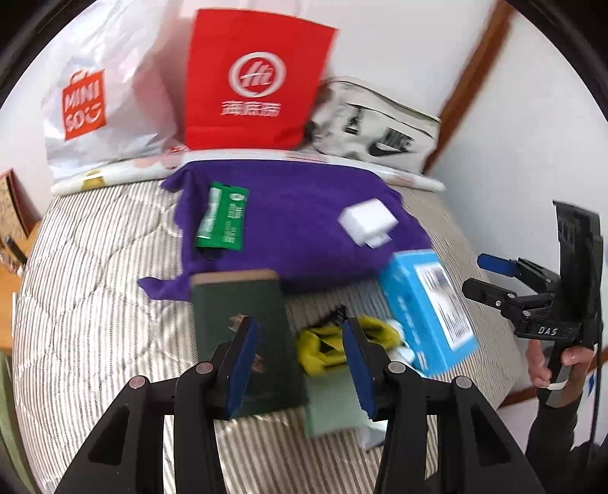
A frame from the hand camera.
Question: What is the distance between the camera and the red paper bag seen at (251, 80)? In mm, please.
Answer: Roughly 282 mm

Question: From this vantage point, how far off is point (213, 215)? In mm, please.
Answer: Roughly 281 mm

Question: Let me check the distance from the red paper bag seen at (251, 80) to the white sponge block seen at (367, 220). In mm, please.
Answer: Roughly 292 mm

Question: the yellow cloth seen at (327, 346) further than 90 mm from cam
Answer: Yes

